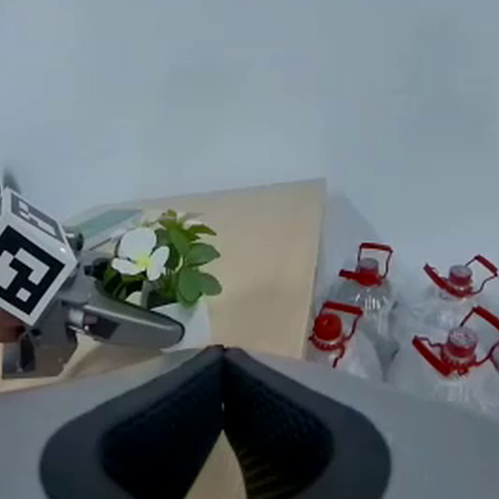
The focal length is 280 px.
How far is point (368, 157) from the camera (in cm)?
79.5
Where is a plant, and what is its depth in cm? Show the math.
Position in the image: (159, 262)
Edge pixels: (110, 264), (218, 254)
Size in the image = √((218 − 110)² + (264 − 254)²) = 108 px
True size ≈ 10.3 cm
Depth = focal length × true size / size in the image = 280 × 10.3 / 108 = 26.7 cm
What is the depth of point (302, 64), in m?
0.773
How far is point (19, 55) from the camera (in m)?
1.171
